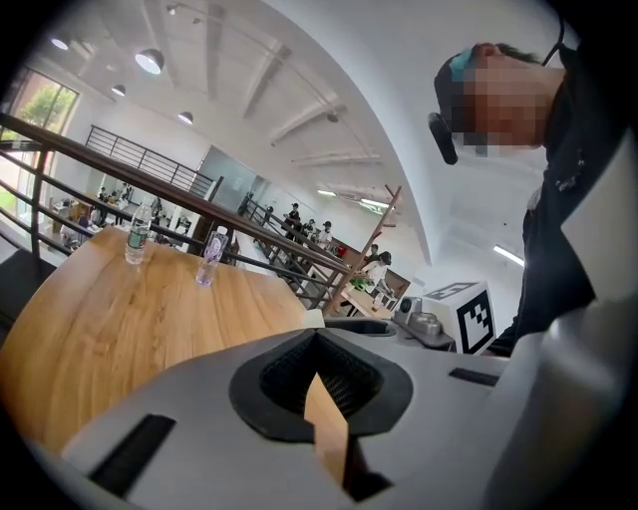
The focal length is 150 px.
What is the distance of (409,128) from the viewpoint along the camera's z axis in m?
1.067

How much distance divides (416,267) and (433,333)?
15.103ft

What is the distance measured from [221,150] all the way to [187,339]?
6299 mm

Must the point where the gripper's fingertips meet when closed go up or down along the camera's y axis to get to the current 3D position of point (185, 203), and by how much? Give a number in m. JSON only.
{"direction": "up", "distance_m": 0.302}

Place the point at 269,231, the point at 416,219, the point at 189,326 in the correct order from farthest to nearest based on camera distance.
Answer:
the point at 416,219, the point at 269,231, the point at 189,326

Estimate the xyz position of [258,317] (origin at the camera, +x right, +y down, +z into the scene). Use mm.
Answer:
(-219, 238, 523)

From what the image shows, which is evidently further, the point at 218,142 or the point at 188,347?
the point at 218,142

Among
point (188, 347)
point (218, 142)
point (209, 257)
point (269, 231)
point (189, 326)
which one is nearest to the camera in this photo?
point (188, 347)

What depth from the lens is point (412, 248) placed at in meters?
4.004

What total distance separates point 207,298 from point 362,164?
14.027 feet

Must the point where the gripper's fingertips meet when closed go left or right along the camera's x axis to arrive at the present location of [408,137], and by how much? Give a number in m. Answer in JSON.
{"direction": "right", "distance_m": 0.877}

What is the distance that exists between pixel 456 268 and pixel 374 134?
402.4cm

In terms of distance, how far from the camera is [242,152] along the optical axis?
14.641ft

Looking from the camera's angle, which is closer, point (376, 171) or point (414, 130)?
point (414, 130)

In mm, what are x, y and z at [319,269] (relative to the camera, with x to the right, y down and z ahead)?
(37, 197, 1954)

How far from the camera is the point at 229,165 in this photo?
4.621 m

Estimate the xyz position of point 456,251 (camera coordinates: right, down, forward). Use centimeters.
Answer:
(373.5, -8.0, 317.6)

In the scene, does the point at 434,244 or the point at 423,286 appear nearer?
the point at 434,244

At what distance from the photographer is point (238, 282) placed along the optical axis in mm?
648

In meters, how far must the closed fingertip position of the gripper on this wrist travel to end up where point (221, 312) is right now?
0.477

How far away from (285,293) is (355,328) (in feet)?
2.342

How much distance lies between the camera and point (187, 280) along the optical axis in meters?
0.446

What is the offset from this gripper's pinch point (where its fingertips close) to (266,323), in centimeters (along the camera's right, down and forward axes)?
(-19.5, 20.5, 40.9)

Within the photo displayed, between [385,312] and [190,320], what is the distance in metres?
1.871

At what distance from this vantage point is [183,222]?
3504 mm

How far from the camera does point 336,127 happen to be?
2.883m

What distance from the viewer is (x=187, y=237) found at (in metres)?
0.667
